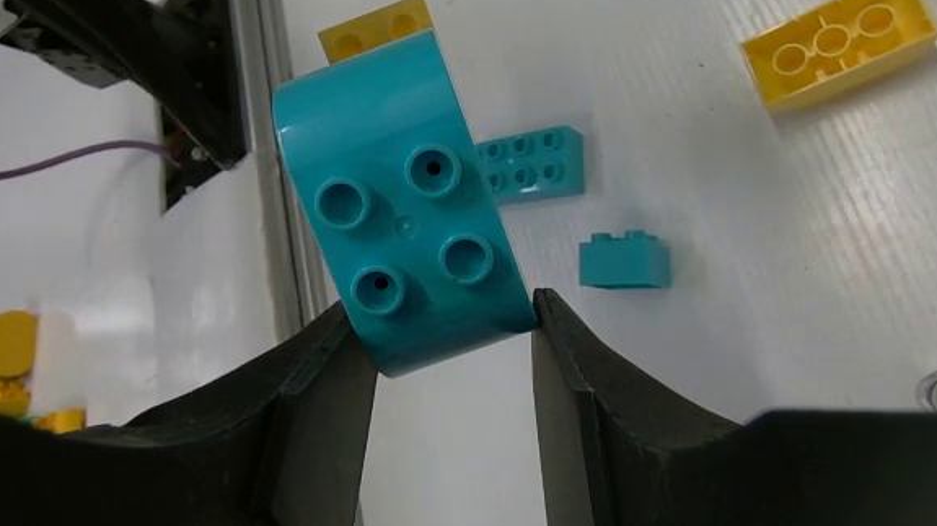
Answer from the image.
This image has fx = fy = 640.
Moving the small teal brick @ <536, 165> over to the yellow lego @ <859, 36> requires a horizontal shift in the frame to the right.
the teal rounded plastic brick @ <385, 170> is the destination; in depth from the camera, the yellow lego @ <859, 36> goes closer
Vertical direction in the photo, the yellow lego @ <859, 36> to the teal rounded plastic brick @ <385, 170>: down.
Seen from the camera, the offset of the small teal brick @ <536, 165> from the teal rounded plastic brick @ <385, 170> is 44 millimeters right, 18 millimeters up and 210 millimeters forward.
